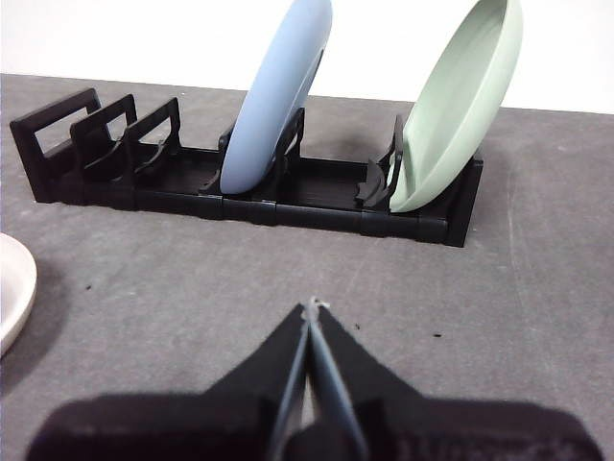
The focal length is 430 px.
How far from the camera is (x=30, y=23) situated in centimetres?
73.7

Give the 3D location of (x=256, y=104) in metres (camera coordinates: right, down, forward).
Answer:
(-0.041, -0.088, 0.305)

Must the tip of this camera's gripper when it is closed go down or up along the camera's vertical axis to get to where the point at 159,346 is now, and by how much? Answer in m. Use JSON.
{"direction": "down", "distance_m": 0.048}

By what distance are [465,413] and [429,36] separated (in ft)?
2.31

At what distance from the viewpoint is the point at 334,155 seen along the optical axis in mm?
533

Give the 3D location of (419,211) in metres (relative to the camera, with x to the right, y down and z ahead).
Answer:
(0.091, -0.015, 0.374)

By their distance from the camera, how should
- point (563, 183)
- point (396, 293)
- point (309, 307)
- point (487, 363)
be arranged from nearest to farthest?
point (309, 307)
point (487, 363)
point (396, 293)
point (563, 183)

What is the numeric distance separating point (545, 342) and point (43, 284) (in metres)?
0.35

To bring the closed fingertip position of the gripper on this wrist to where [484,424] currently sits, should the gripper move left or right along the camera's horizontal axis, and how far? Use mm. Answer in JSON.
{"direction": "right", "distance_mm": 21}

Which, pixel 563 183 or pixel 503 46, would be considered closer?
pixel 503 46

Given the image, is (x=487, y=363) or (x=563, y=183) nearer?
(x=487, y=363)

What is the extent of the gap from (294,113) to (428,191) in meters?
0.13

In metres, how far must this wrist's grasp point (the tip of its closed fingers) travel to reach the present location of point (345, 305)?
0.18

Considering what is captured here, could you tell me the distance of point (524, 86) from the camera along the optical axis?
0.68 m

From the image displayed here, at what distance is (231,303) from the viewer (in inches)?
12.11

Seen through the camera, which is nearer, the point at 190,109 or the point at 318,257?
the point at 318,257

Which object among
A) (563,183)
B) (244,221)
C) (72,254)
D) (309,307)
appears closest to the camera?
(309,307)

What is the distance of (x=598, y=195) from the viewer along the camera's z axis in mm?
458

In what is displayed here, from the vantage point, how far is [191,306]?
30.3 centimetres

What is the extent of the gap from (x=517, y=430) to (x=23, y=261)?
341mm

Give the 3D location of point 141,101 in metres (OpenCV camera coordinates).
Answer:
(-0.268, -0.198, 0.674)

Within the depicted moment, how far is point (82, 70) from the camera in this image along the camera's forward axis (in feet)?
2.52

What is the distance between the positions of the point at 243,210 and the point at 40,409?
0.692 ft

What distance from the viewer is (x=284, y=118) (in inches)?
13.16

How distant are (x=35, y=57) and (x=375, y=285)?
0.78 meters

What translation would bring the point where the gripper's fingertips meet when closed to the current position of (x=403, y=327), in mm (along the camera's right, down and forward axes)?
(60, 41, 158)

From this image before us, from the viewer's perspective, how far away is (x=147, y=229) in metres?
0.38
